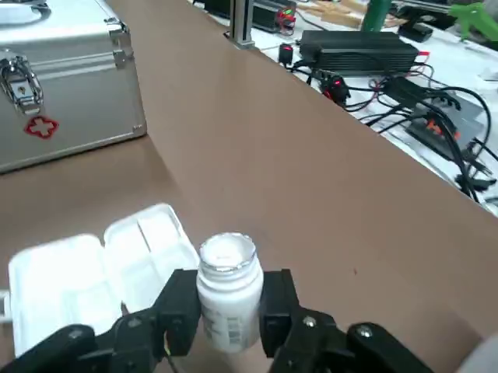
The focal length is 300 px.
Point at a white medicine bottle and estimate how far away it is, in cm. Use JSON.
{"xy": [229, 299], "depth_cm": 11.6}
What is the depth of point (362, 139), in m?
0.494
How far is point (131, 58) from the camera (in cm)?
36.1
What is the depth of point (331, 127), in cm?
51.0
